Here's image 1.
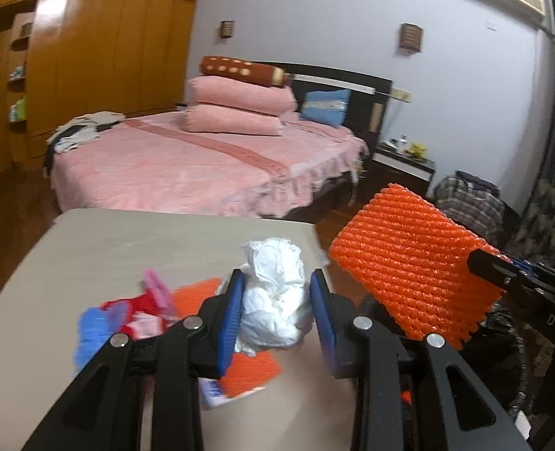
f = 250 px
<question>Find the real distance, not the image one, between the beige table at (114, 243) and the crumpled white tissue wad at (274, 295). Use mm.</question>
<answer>Around 406 millimetres</answer>
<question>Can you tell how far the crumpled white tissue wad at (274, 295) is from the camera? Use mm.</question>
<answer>Around 113 millimetres</answer>
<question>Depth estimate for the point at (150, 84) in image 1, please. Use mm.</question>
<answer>Around 2601 millimetres</answer>
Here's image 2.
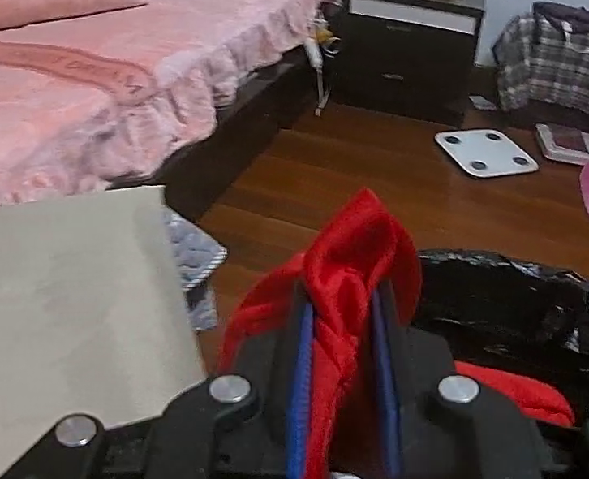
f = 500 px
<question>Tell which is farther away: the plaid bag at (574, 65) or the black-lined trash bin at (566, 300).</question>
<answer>The plaid bag</answer>
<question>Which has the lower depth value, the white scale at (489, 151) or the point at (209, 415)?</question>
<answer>The point at (209, 415)</answer>
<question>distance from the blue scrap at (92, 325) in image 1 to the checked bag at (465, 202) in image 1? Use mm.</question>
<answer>Around 2067 millimetres</answer>
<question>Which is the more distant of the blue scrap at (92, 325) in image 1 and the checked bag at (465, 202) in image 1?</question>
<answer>The checked bag</answer>
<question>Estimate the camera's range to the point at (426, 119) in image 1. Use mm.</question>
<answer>Around 1653 millimetres</answer>
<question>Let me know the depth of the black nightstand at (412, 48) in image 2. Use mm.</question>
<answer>Around 1639 millimetres</answer>
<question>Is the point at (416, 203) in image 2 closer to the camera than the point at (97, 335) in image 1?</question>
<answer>No</answer>
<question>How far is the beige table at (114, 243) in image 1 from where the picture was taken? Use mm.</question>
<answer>Around 387 millimetres</answer>
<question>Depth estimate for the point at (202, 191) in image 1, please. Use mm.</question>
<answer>Around 729 millimetres</answer>
